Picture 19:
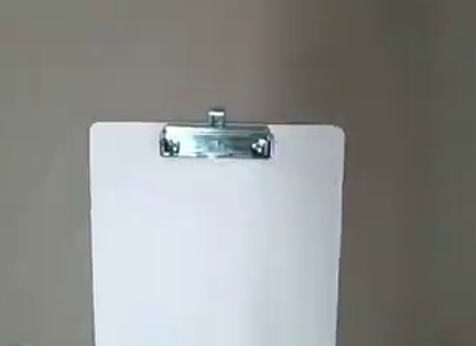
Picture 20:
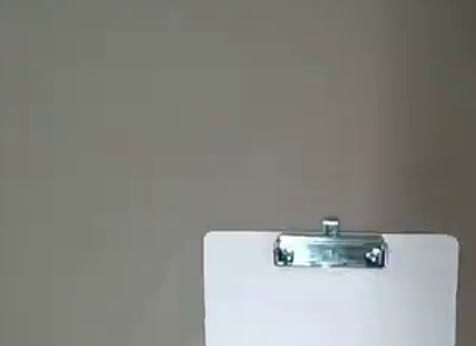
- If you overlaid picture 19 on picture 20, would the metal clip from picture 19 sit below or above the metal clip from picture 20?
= above
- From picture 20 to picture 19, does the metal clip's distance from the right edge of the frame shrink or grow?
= grow
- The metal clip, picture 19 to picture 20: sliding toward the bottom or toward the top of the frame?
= toward the bottom
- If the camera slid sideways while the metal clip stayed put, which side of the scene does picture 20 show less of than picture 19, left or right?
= right
